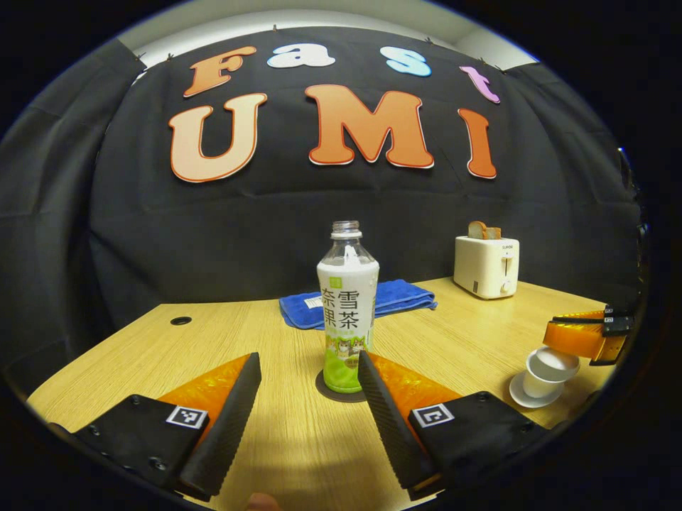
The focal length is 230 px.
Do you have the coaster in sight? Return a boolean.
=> true
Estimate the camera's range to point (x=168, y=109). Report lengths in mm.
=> 470 mm
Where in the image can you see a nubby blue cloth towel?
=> (x=399, y=299)
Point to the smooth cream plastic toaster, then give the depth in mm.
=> (x=486, y=266), 516 mm
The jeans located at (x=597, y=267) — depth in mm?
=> not in frame
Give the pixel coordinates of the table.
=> (x=150, y=355)
